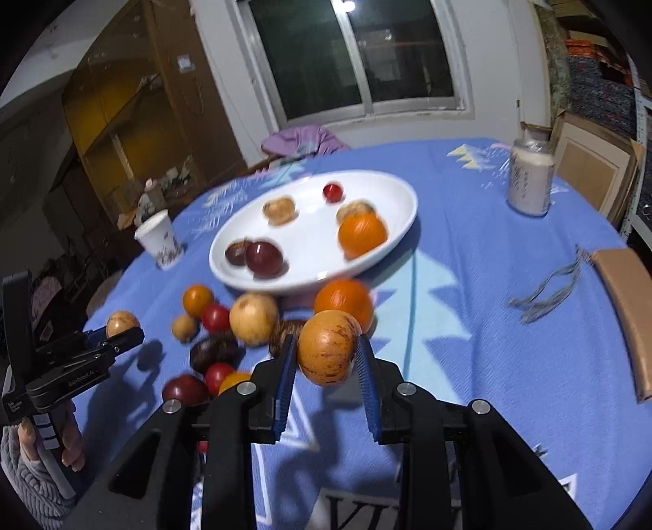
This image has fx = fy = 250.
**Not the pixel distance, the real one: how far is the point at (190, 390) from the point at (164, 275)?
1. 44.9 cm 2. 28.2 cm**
2.

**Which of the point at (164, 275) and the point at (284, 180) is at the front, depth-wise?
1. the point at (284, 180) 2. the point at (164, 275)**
2.

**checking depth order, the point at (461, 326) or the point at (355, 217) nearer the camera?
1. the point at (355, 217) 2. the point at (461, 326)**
2.

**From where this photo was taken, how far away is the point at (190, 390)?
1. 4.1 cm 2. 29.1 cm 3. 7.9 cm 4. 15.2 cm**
4.

